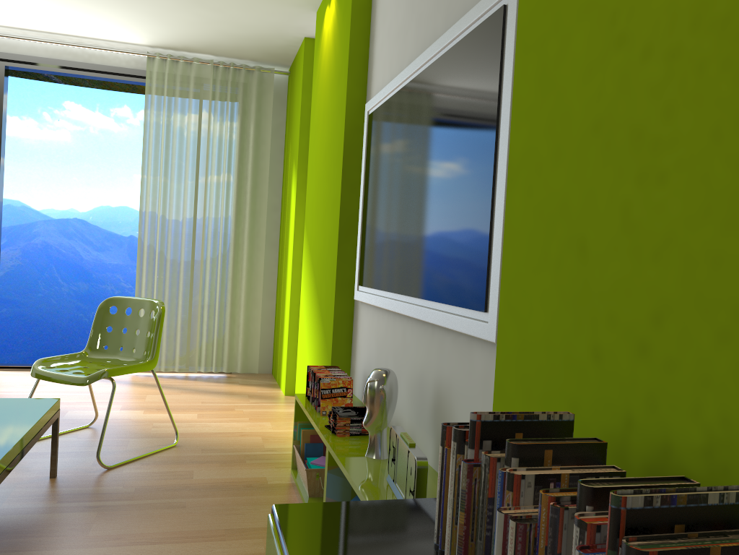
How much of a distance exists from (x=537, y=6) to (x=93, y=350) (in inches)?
117

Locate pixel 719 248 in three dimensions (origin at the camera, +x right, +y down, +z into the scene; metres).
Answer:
(0.45, -0.04, 0.83)

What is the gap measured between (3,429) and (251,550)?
0.99 meters

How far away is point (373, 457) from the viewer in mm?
2117

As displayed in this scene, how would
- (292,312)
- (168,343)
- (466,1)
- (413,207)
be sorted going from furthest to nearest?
(168,343)
(292,312)
(413,207)
(466,1)

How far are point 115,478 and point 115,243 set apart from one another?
8942 millimetres

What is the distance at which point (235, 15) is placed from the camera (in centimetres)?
433

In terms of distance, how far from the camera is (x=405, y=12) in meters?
2.60

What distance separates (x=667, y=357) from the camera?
3.00ft

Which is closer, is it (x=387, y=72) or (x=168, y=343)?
(x=387, y=72)

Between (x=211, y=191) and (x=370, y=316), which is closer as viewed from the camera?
(x=370, y=316)

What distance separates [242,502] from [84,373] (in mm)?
1063

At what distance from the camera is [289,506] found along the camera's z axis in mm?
1145

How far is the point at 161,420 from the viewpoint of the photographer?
3844mm

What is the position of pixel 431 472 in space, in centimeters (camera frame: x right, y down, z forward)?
(20, 61, 200)

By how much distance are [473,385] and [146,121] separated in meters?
4.27

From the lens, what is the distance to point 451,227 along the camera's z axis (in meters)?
1.92

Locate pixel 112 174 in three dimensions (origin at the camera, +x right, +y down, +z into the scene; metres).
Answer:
(-4.41, -1.76, 10.98)

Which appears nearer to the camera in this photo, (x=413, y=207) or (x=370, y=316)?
(x=413, y=207)

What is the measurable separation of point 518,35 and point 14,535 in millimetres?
2280

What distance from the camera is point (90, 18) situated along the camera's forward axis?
4.55m

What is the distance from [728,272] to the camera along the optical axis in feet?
2.68

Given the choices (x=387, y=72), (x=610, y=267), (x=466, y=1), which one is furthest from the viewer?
(x=387, y=72)
